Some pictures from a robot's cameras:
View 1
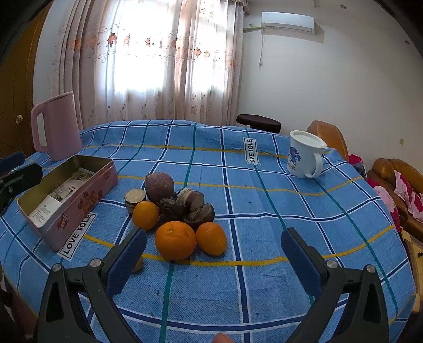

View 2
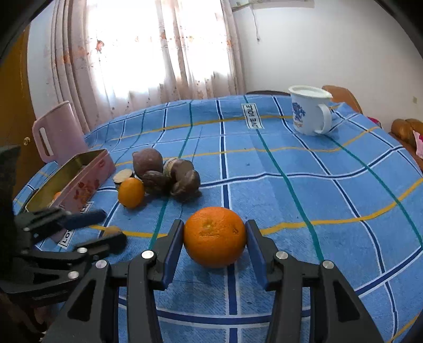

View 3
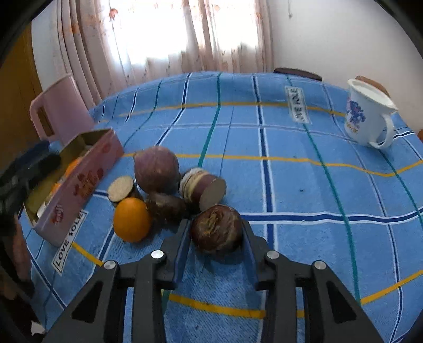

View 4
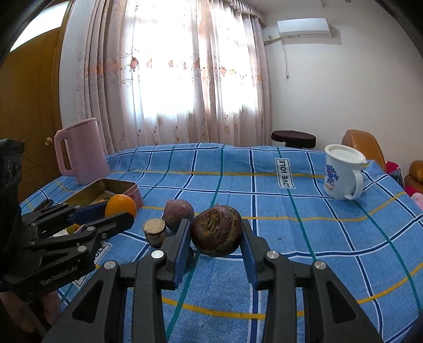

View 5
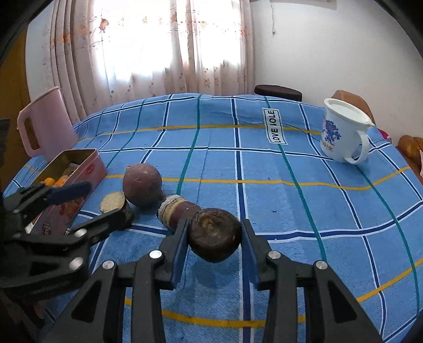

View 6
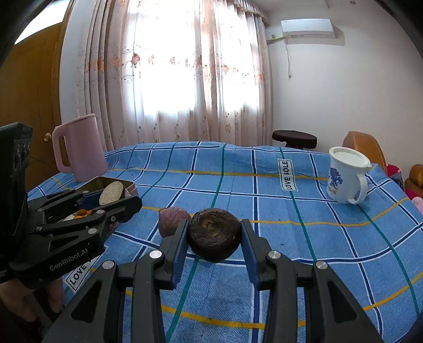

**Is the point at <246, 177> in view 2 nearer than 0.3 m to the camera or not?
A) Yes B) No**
A) Yes

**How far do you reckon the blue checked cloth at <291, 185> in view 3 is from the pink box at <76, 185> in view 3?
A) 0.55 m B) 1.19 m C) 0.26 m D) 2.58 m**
C) 0.26 m

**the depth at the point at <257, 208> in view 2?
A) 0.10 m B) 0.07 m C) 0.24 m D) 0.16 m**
D) 0.16 m

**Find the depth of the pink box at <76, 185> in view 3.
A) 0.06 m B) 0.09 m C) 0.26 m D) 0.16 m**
D) 0.16 m

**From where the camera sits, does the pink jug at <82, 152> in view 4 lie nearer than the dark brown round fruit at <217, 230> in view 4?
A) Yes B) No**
B) No

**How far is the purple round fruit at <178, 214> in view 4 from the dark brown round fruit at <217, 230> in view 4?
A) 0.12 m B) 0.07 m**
A) 0.12 m

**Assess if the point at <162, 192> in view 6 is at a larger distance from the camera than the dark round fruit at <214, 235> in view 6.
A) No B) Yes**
B) Yes

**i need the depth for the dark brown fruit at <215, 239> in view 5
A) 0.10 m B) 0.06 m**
A) 0.10 m

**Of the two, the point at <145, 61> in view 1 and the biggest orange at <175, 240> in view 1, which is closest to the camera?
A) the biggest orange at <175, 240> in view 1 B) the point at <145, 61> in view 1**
A) the biggest orange at <175, 240> in view 1

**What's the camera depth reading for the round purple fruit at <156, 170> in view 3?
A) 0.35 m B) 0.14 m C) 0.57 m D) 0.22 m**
B) 0.14 m

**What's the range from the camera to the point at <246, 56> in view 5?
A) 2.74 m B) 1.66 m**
B) 1.66 m

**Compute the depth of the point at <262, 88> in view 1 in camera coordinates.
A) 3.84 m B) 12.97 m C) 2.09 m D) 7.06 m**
C) 2.09 m

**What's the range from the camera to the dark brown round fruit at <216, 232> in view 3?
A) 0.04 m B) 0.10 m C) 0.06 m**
B) 0.10 m

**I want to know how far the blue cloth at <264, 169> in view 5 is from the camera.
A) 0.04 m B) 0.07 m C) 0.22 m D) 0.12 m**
C) 0.22 m

